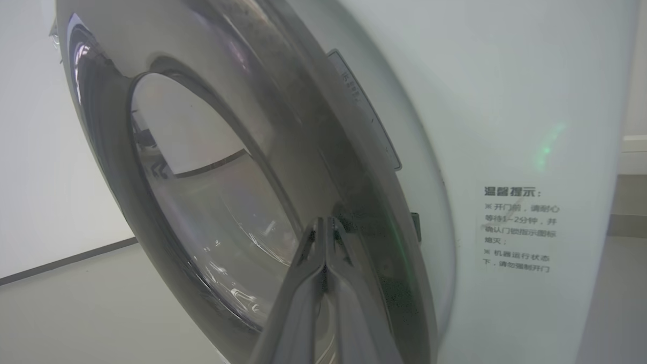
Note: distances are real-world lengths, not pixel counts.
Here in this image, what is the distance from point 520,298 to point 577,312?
25 millimetres

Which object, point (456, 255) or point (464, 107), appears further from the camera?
point (456, 255)

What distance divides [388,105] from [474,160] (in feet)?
0.18

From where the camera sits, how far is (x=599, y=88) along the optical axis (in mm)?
95

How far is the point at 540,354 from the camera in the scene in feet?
0.49

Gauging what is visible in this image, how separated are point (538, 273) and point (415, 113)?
107mm

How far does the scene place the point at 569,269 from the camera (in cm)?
12.4

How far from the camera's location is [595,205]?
0.11 m

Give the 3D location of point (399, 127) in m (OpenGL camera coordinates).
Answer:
(0.044, 0.032, -0.158)

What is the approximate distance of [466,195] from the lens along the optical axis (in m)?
0.15

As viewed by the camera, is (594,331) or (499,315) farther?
(499,315)

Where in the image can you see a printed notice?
[518,229]

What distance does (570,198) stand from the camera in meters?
0.11

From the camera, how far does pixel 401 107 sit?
6.09 inches

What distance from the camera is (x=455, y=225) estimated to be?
0.16 metres

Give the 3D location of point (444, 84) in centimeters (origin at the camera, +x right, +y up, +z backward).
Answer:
(5.6, 4.5, -12.7)

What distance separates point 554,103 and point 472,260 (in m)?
0.10

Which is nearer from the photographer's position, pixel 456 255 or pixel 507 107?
pixel 507 107
